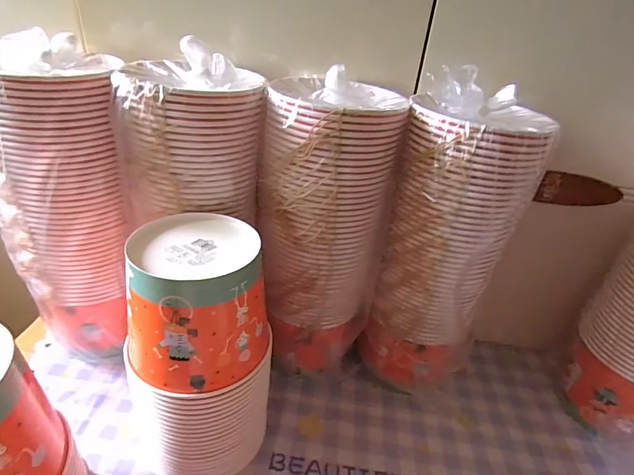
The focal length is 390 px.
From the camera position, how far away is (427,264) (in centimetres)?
49.1

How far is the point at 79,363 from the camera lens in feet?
2.06

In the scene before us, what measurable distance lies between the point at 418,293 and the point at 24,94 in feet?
1.65

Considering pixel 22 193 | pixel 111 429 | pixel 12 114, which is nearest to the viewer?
pixel 12 114

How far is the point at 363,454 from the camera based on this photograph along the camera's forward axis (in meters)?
0.55

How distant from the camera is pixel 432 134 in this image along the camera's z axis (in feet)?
1.40

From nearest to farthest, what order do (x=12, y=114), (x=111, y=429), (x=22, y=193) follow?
(x=12, y=114), (x=22, y=193), (x=111, y=429)

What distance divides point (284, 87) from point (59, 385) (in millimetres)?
544

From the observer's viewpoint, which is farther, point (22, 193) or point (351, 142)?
point (22, 193)

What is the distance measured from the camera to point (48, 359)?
628 millimetres

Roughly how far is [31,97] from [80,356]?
40.9 cm

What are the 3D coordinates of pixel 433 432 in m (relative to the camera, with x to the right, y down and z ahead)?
(0.172, 0.287, 0.578)

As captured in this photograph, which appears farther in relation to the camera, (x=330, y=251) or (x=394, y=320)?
(x=394, y=320)

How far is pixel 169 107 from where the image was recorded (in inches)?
16.07

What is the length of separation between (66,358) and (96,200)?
31.6cm

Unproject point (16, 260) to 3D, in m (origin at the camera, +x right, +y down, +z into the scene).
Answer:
(-0.388, 0.030, 0.508)

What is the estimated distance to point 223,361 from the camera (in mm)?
396

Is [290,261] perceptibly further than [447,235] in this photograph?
Yes

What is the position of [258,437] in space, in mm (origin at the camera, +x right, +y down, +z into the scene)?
(-79, 272, 532)

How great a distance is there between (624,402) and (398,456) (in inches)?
12.84

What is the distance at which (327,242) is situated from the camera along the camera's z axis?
47.8 centimetres

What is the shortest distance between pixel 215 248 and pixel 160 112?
0.504 ft

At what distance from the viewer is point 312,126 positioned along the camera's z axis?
41.1cm
